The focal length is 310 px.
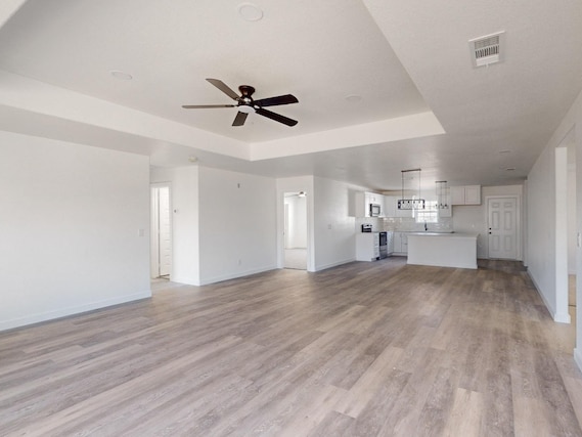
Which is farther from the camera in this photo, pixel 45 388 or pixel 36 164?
pixel 36 164

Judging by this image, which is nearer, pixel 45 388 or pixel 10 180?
pixel 45 388

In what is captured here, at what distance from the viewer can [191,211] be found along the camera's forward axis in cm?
620

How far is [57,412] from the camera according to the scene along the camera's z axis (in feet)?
7.20

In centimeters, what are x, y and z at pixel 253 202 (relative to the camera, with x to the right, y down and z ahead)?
(-89, -39, 741)

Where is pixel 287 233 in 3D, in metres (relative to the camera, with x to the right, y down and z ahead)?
(-0.11, 0.65, 13.14)

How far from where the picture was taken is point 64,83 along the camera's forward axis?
3214 millimetres

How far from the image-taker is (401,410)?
6.85ft

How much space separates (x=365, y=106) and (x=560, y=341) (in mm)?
3317

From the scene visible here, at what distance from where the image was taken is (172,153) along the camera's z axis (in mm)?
4983

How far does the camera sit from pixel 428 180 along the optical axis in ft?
28.3

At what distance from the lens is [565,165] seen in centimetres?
365

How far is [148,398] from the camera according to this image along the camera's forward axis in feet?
7.62

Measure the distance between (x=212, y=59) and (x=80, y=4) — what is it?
933 mm

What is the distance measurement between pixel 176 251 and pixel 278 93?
4332 mm

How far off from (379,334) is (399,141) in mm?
2508

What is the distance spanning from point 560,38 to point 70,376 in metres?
4.36

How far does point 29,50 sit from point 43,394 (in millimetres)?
2723

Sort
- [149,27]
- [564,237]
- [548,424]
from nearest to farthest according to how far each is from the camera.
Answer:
[548,424] → [149,27] → [564,237]

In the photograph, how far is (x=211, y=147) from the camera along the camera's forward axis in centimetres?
487

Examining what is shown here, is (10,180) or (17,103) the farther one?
(10,180)

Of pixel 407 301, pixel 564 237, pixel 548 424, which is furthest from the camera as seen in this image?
pixel 407 301

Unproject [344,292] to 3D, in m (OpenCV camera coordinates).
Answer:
(0.95, 1.30, 5.48)
